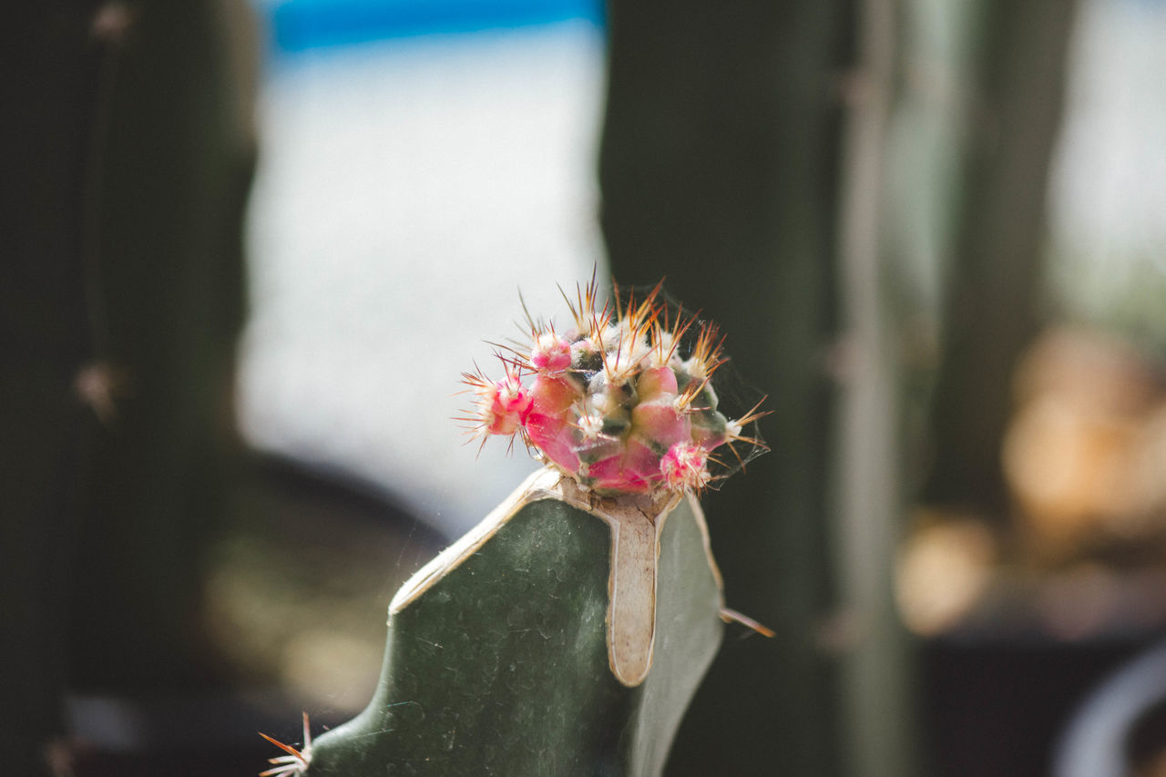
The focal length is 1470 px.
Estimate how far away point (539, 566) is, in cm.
17.3
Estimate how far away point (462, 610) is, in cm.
17.4
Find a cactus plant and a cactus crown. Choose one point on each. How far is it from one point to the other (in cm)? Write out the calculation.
Cactus plant: at (560, 572), depth ≈ 17.3 cm
Cactus crown: at (618, 397), depth ≈ 17.0 cm
Offset across the image ≈ 2.2 cm
Depth offset = 17.3 - 17.0 = 0.3 cm
Distance = √(offset across the image² + depth offset²) = √(2.2² + 0.3²) = 2.2 cm
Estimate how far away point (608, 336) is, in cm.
17.8
